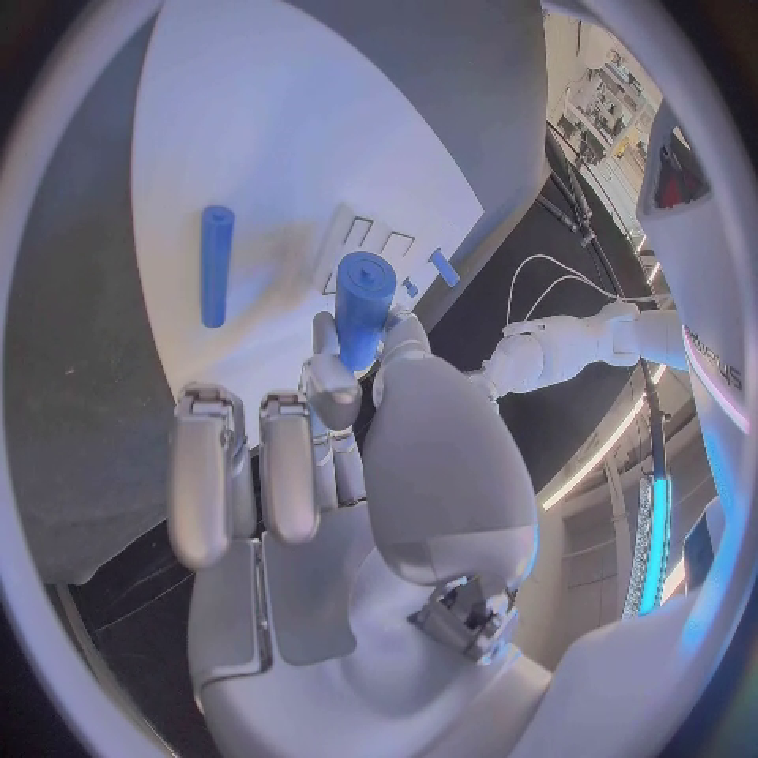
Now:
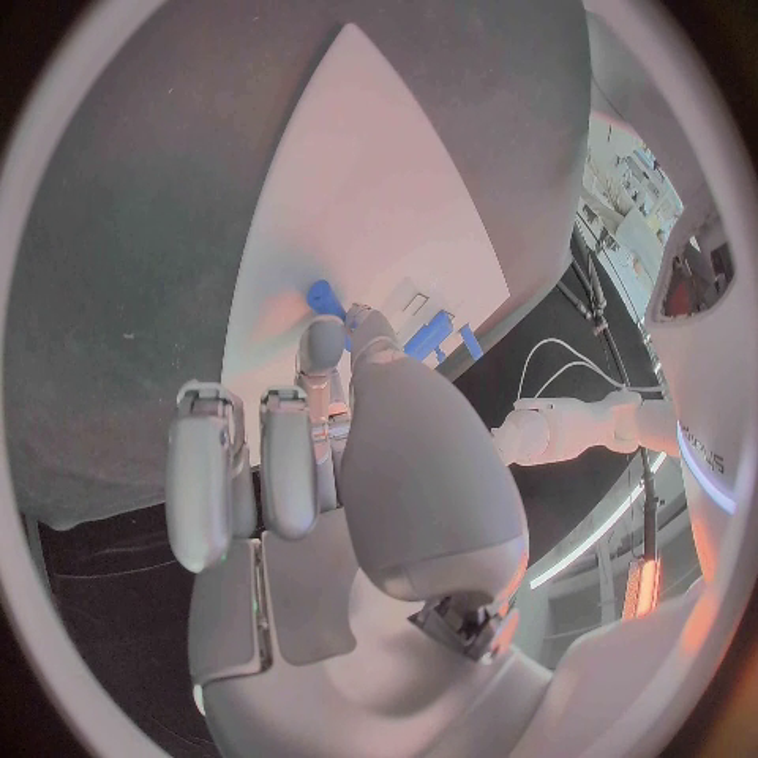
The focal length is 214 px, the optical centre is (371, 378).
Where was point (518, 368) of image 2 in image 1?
[504, 291]
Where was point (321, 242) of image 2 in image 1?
[214, 193]
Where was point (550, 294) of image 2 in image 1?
[531, 210]
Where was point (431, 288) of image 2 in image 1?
[375, 212]
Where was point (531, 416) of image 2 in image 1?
[523, 340]
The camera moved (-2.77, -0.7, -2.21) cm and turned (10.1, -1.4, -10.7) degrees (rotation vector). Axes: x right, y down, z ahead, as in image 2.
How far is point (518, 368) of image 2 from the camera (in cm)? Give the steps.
Same point in image 1: (504, 291)
Lens distortion: too large to triangulate
Depth by eye ≈ 66.0 cm
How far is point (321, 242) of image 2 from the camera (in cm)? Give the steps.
Same point in image 1: (214, 193)
Lens distortion: too large to triangulate
Depth by eye ≈ 9.7 cm
